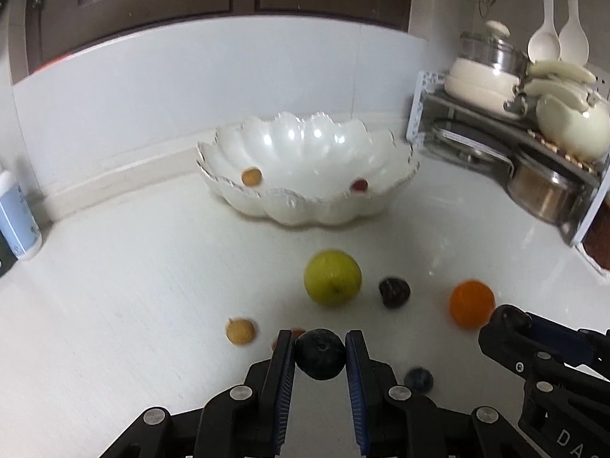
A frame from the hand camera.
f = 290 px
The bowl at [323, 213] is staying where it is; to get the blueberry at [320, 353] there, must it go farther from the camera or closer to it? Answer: farther
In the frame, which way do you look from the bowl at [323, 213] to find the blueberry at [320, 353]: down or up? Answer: down
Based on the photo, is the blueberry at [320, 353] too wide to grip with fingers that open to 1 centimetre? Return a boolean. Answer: true
